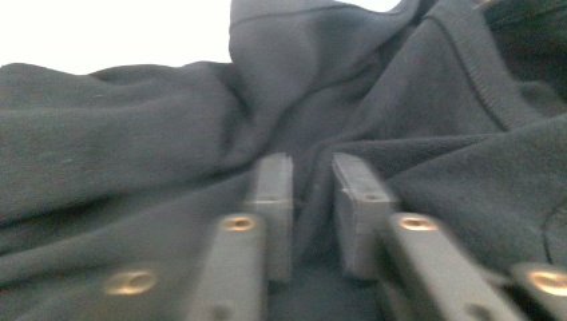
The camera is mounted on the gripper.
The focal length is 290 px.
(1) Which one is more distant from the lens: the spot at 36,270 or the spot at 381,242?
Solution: The spot at 36,270 is further away.
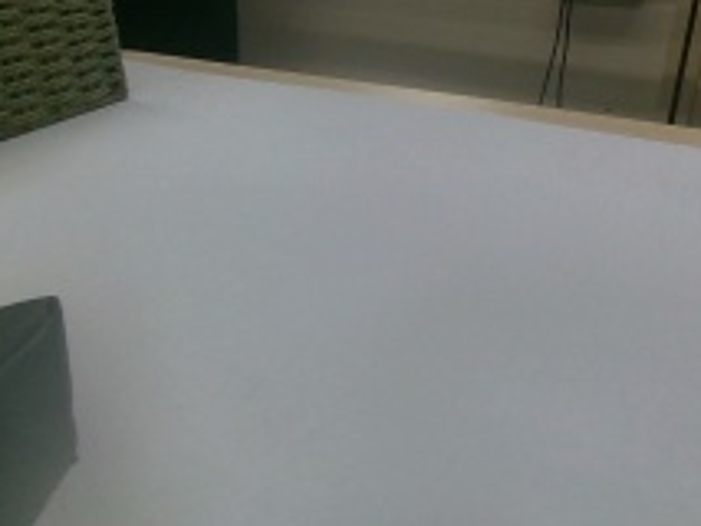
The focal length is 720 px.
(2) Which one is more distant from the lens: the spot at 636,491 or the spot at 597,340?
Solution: The spot at 597,340 is further away.
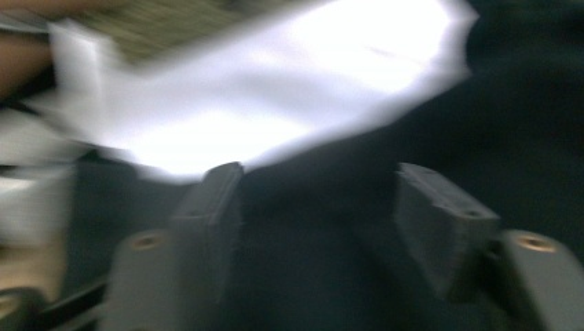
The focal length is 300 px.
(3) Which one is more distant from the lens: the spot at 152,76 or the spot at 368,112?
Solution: The spot at 152,76 is further away.
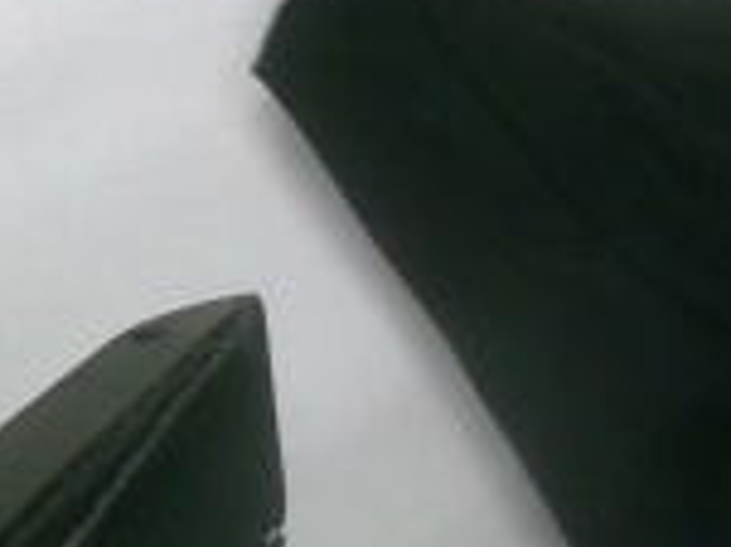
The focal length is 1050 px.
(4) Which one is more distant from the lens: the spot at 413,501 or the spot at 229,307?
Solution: The spot at 413,501 is further away.
